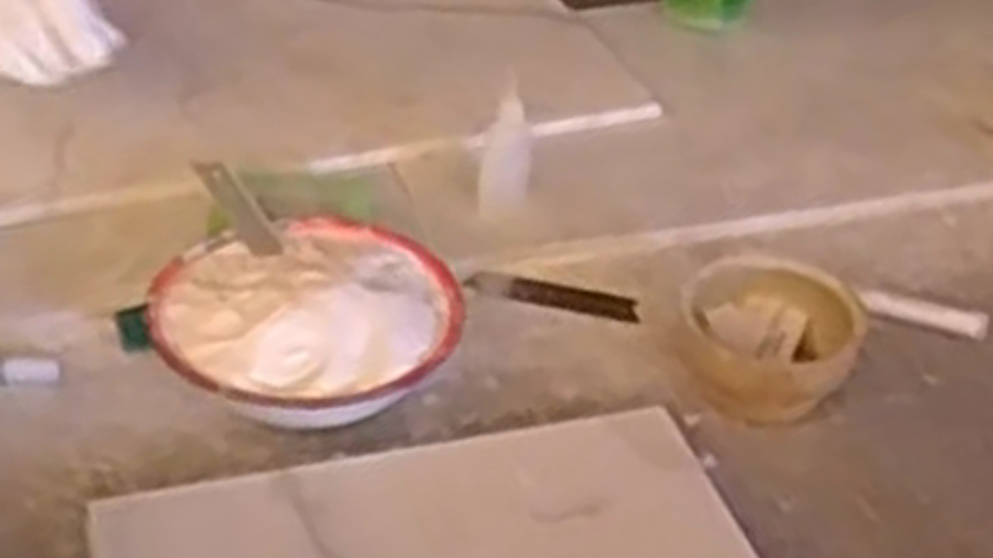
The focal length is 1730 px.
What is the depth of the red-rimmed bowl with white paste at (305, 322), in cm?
95.0
